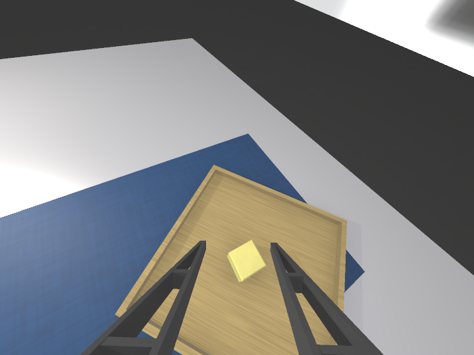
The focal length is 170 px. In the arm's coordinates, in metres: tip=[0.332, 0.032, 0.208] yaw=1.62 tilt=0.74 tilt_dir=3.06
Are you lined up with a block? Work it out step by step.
Block: pixel (245, 260)
Where the gripper would land if lowered straight down: (226, 264)
Gap right in the image ≈ 0.019 m
Gap up in the image ≈ 0.002 m
Image right, in the arm's axes = (cos(yaw), sin(yaw)) = (cos(1.62), sin(1.62)) = (-0.049, 0.999)
Image up, in the arm's axes = (-sin(yaw), cos(yaw)) = (-0.999, -0.049)
Move = gap right · image right + gap up · image up = 0.019 · (-0.049, 0.999) + 0.002 · (-0.999, -0.049) = (-0.003, 0.019) m
Target = tip + move = (0.332, 0.032) + (-0.003, 0.019) = (0.329, 0.051) m
Length of the move = √((-0.003)² + 0.019²) = 0.019 m
Lined up (within 0.02 m)? 0.019 < 0.02, so yes
